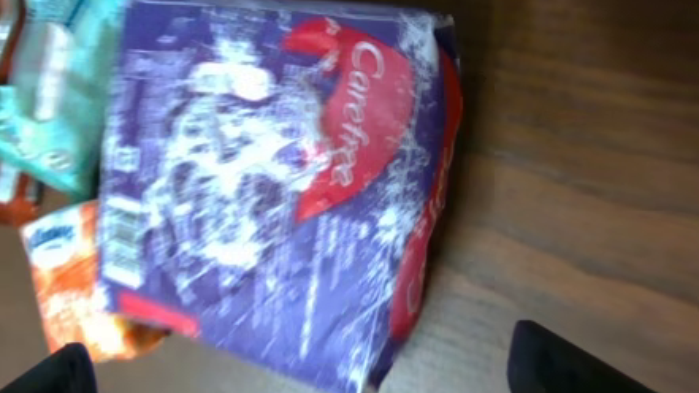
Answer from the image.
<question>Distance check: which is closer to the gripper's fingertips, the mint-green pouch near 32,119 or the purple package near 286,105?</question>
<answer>the purple package</answer>
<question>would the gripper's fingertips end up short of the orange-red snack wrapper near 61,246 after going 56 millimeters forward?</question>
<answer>yes</answer>
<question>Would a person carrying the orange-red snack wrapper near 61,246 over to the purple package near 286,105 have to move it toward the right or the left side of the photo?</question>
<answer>right</answer>
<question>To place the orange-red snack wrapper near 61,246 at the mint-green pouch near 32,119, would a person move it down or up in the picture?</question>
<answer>up</answer>
